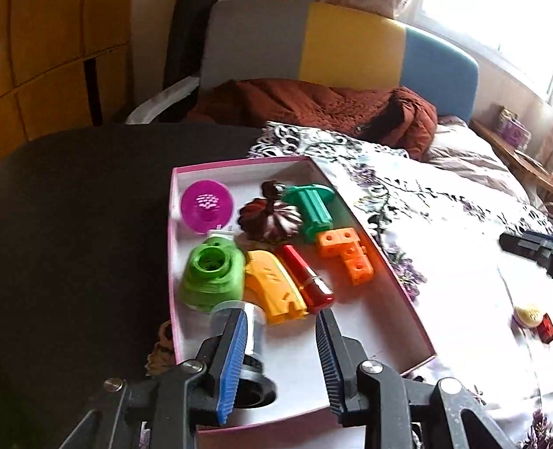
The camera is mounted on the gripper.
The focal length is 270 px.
i need the depth for the teal spool near <313, 211>
I need it in millimetres. -> 273
What depth does the camera see the magenta cup near <207, 206> at? I need it in millimetres. -> 275
Is the red tube near <307, 276> less than 130 millimetres from the camera? (Y/N) -> N
How far is the shallow pink box near <374, 333> from where the picture was taken? I need it in millimetres. -> 210
For the point at <219, 380> and the orange block near <348, 252>, whose distance to the camera is larger? -> orange block near <348, 252>
Distance to the point at <244, 123> exceeds distance to the point at <319, 131> by how much? I need it in millimetres. -> 232
How distant is the orange block near <348, 252> from the teal spool near <313, 211>? I need it in millimetres. -> 55
From this vantage point, how far off is the point at <458, 441>? I need it in millimetres. -> 37
